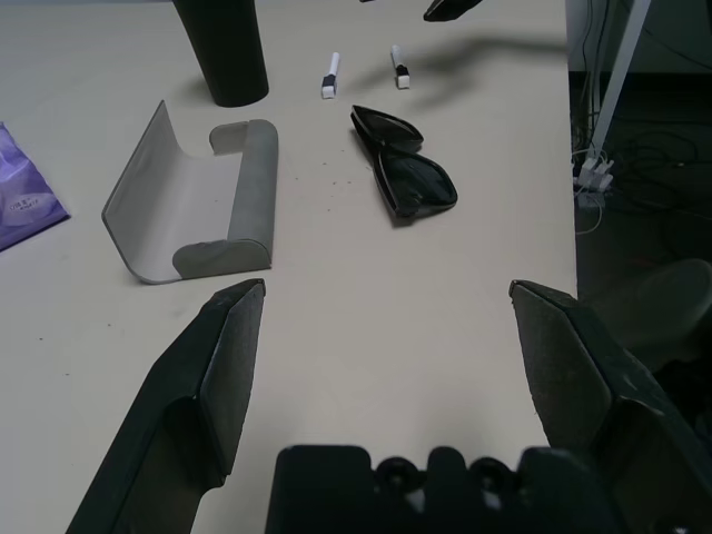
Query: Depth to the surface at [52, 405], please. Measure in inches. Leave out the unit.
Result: 8.4
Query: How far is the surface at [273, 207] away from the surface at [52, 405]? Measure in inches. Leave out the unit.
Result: 6.6
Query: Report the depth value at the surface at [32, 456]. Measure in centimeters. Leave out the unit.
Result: 19.6
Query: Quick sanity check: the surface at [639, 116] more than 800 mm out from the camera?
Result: yes
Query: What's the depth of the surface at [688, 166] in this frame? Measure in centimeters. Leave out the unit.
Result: 151.6
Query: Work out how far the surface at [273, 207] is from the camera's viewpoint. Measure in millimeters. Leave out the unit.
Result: 298
